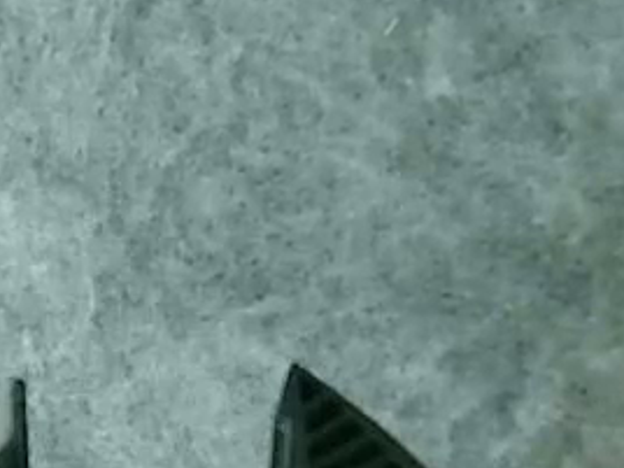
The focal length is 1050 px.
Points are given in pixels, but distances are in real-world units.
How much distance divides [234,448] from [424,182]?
46mm

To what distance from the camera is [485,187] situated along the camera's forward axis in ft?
0.495

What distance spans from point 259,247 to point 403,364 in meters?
0.027

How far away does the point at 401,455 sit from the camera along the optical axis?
11.3 centimetres

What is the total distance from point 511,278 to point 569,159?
1.8cm

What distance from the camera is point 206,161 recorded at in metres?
0.144

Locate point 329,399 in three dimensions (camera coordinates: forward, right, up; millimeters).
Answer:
(123, 2, -19)

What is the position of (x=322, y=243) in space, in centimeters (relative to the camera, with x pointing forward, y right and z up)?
(14.9, 0.1, -0.1)

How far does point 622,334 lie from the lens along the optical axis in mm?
158

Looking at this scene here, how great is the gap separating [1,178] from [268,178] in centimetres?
3.7

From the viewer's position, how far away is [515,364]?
0.156m

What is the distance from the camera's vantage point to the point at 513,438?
15.8 cm

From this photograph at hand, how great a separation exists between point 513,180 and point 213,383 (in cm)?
5.0

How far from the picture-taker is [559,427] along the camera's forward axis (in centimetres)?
15.9

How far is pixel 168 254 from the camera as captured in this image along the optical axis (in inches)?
5.73

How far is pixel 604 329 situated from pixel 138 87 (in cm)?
7.4

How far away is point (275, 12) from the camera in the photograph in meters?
0.142

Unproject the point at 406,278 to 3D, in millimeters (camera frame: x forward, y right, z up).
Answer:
(152, 13, -6)
